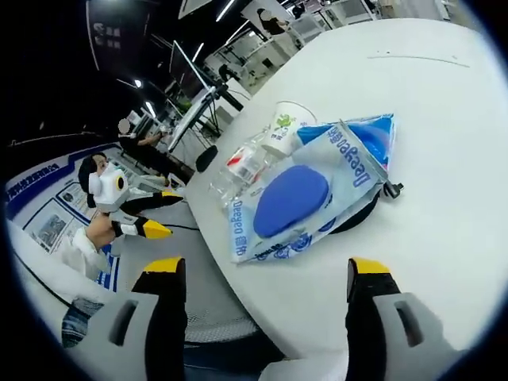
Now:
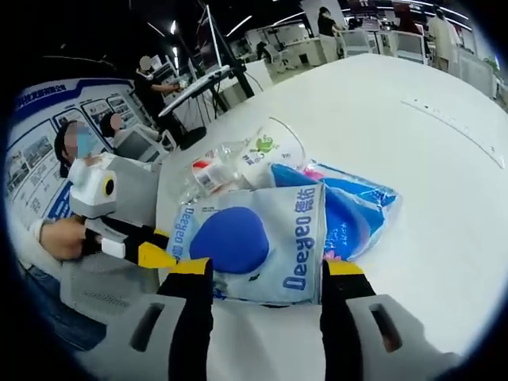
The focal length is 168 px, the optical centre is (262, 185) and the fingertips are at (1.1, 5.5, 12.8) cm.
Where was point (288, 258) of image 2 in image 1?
[346, 172]
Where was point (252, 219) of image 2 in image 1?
[303, 169]
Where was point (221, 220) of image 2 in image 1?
[274, 188]
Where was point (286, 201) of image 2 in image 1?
[321, 144]
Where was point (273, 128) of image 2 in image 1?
[285, 108]
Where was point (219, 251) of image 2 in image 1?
[286, 210]
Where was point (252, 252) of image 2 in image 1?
[316, 188]
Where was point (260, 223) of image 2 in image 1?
[310, 168]
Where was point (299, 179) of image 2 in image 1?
[322, 129]
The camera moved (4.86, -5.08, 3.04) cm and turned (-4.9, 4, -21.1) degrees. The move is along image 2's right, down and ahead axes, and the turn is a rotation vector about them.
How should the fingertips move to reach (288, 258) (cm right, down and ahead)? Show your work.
Same point in image 1: (346, 172)
Lens distortion: small
Without the rotation = (346, 172) rotated by (4.9, -4, 21.1) degrees = (334, 187)
Shift in y = 187 - 258 = -71 px
Pixels from centre = 187 - 185 = 2 px
Depth = (focal length · move down - pixels from centre · move ahead) / shift = (168 · (-5.08) - 2 · 3.04) / (-71) = (-853.44 - 6.08) / (-71) = -859.52 / (-71) = 12.1 cm
Right of the camera ≈ 2.0 cm
Down from the camera ≈ 5.7 cm
From the fingertips = (right, down, depth) - fingertips = (2.0, 5.7, 12.1) - (1.1, 5.5, 12.8) = (0.9, 0.2, -0.7) cm
Between the fingers? yes
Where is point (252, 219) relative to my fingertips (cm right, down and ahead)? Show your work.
Same point in image 1: (303, 169)
Lens distortion: small
Without the rotation = (303, 169) rotated by (4.9, -4, 21.1) degrees = (297, 169)
Shift in y = 169 - 219 = -50 px
Pixels from centre = 169 - 185 = -16 px
Depth = (focal length · move down - pixels from centre · move ahead) / shift = (168 · (-5.08) - (-16) · 3.04) / (-50) = (-853.44 - (-48.64)) / (-50) = -804.8 / (-50) = 16.1 cm
Right of the camera = (x - centre x) · depth / focal length = (252 - 262) · 16.1 / 168 = -1.0 cm
Down from the camera = (y - centre y) · depth / focal length = (219 - 185) · 16.1 / 168 = 3.3 cm
From the fingertips = (right, down, depth) - fingertips = (-1.0, 3.3, 16.1) - (1.1, 5.5, 12.8) = (-2.1, -2.2, 3.3) cm
Between the fingers? no
